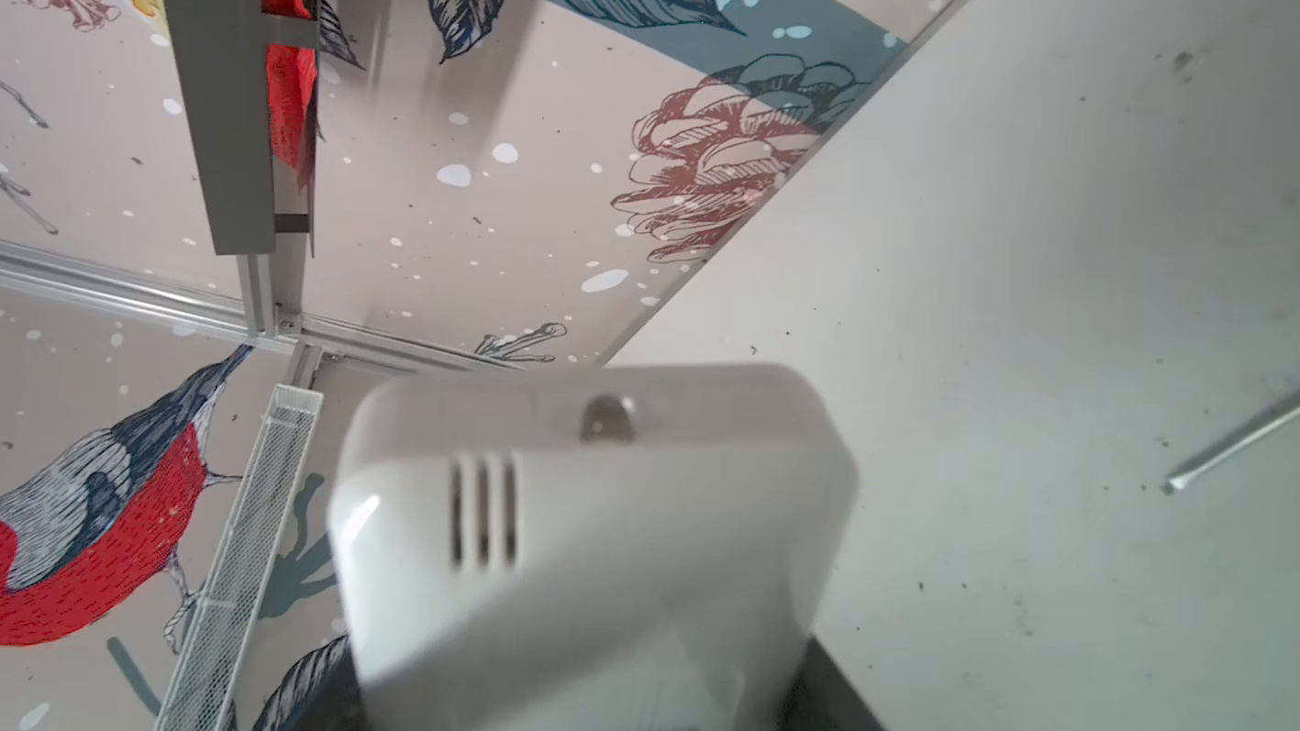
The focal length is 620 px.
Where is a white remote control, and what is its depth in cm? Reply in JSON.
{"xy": [593, 526], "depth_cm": 5.9}
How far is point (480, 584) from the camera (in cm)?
6.0
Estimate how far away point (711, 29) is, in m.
0.44
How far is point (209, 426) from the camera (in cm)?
75.2
